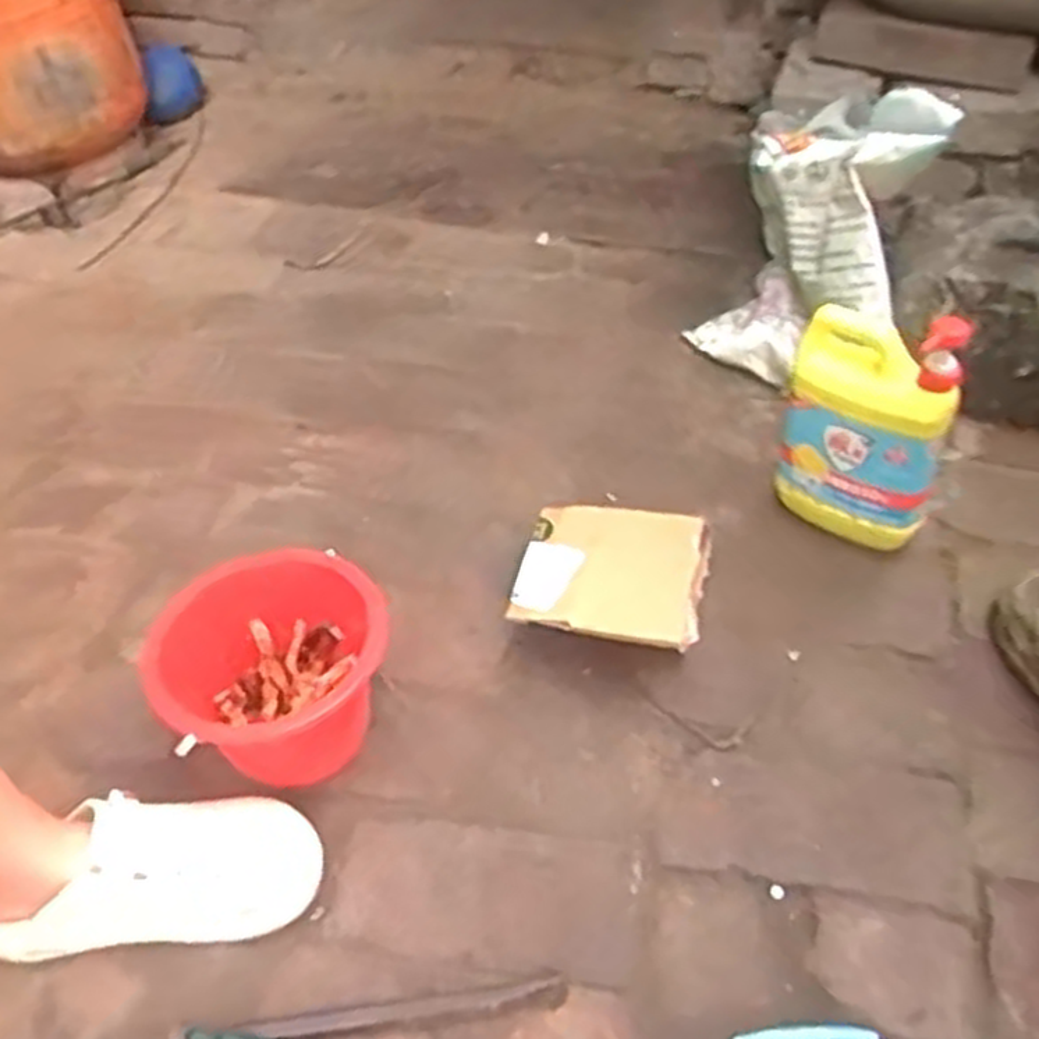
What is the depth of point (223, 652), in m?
0.837
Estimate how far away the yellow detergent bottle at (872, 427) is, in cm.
102.0
